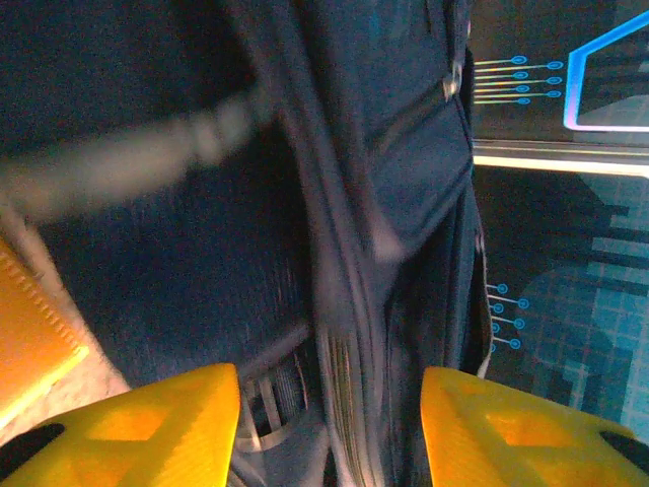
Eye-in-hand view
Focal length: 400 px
From the lens, point <583, 347> is about 26.0 inches away.
Going straight from point <185, 438> to point <568, 253> covers 30.6 inches.
Between point <62, 431> and point <627, 238>, the nearer to the camera turns out to be point <62, 431>.
The image puts point <568, 253> at a depth of 27.2 inches.
The z-distance from the camera to point <185, 438> is 2.4 inches.
Point <461, 408> has a depth from the camera of 2.7 inches.
By my estimate, point <578, 335> is 26.2 inches from the camera.
Point <461, 408> lies at a distance from point <578, 335> of about 28.9 inches.
